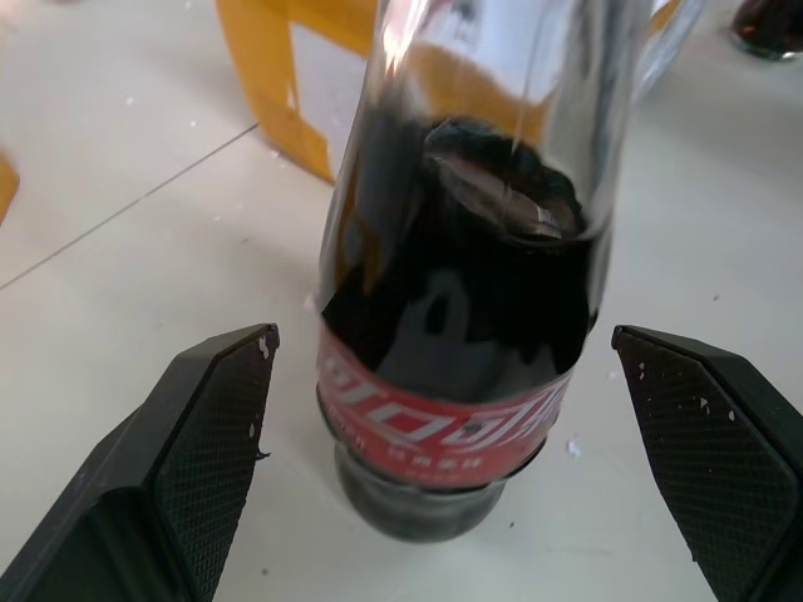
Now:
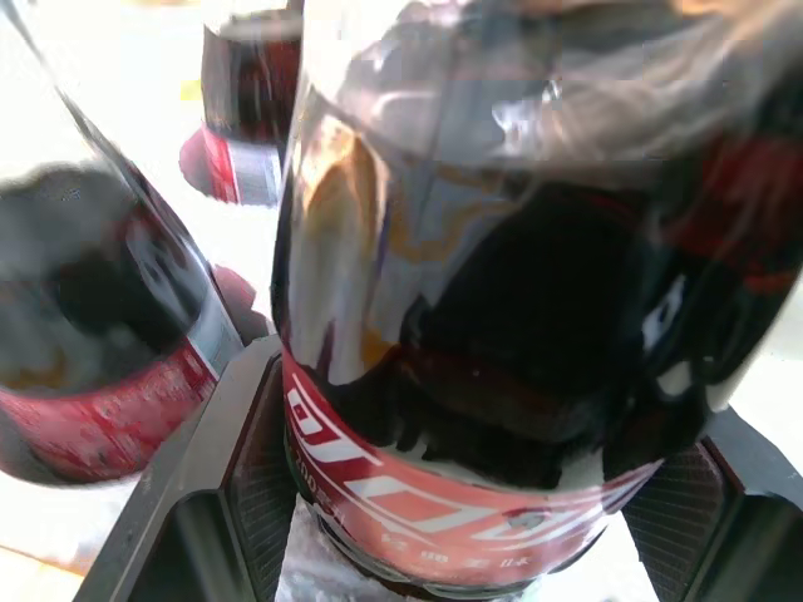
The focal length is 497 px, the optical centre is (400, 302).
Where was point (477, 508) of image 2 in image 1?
moved
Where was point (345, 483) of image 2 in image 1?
on the gripper
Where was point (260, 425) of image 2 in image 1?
on the gripper
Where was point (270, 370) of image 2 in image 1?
on the gripper
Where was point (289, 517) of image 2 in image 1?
on the gripper
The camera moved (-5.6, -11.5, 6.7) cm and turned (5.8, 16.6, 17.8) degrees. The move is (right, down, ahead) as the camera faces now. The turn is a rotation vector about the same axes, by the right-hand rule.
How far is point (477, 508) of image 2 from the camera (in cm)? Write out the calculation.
In image 1: it moved, so can't triangulate
Estimated depth ≈ 5.6 cm
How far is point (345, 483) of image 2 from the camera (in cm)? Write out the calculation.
In image 1: it moves with the camera, so can't triangulate
Estimated depth ≈ 6.1 cm
